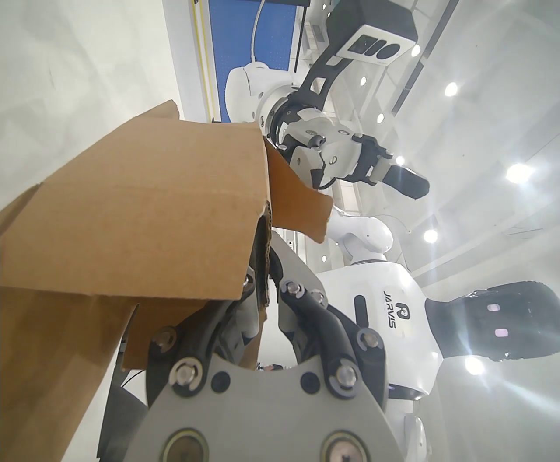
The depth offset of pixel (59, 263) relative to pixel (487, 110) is -2.97 metres.
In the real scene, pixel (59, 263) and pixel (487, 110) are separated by 5.08 metres, point to point.
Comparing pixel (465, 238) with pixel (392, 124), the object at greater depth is pixel (392, 124).
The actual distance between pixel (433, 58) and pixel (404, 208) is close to 2.98 metres.
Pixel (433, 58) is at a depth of 3.69 metres.
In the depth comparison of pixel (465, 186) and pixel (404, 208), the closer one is pixel (465, 186).
